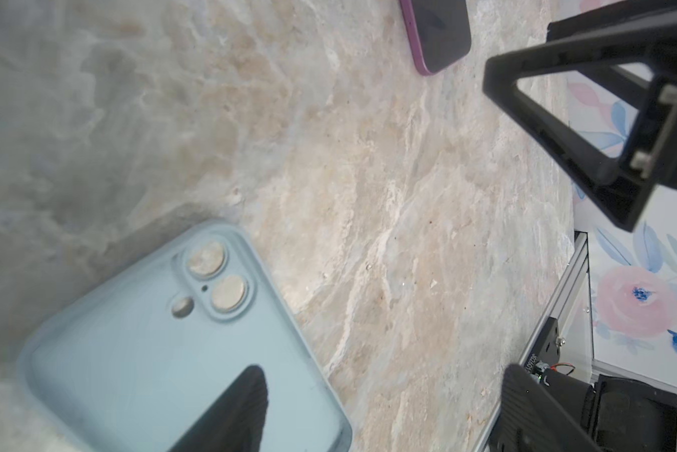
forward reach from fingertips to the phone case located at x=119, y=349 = 2.2cm
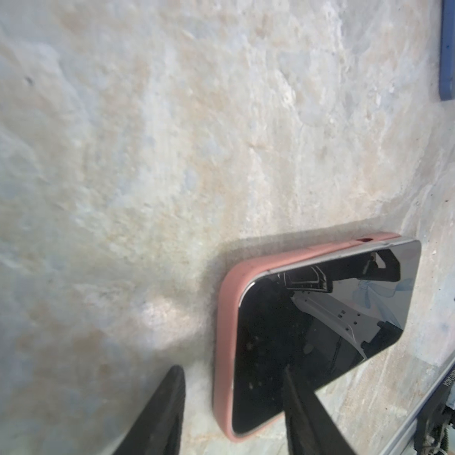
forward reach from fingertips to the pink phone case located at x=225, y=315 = 1.2cm
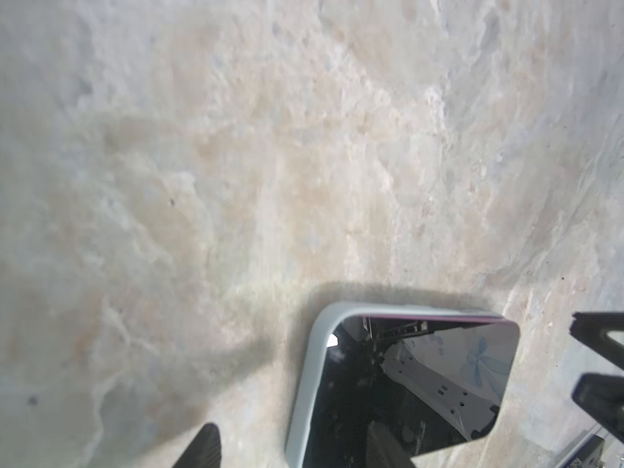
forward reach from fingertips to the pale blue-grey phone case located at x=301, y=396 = 2.5cm
